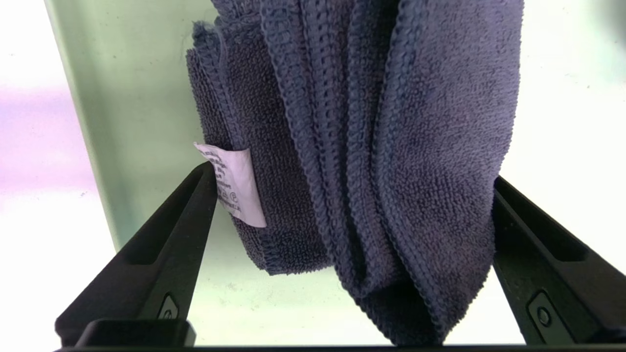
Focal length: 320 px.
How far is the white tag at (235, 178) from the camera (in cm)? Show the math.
Real size ≈ 2.8 cm
Edge pixels: (222, 149), (259, 227)
Apparent size = √((259 - 222)² + (227 - 149)²) = 86 px
Depth = focal length · real size / apparent size = 320 · 2.8 / 86 = 10.4 cm
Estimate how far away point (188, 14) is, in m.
0.11
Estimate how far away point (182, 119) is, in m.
0.12
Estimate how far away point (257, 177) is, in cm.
9.7
